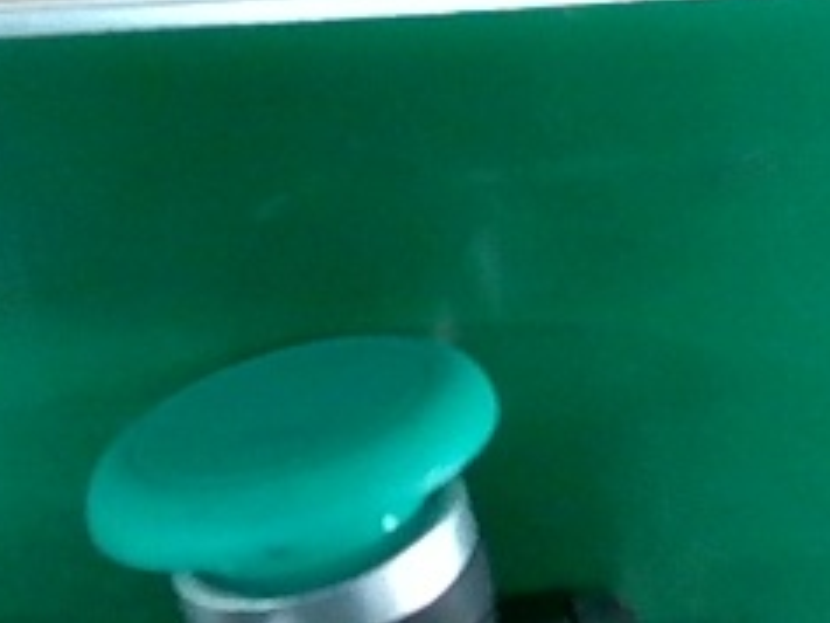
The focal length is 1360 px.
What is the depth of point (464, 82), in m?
0.136
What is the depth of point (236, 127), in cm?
13.5
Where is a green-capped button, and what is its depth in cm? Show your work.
Location: (292, 460)
Endpoints: (89, 528), (497, 411)
Span in pixels = sqrt((497 - 89)^2 + (528 - 411)^2) = 424 px
Physical span: about 3.9 cm
Distance = focal length * physical span / span in pixels = 1360 * 3.9 / 424 = 12.5 cm
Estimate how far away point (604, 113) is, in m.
0.138
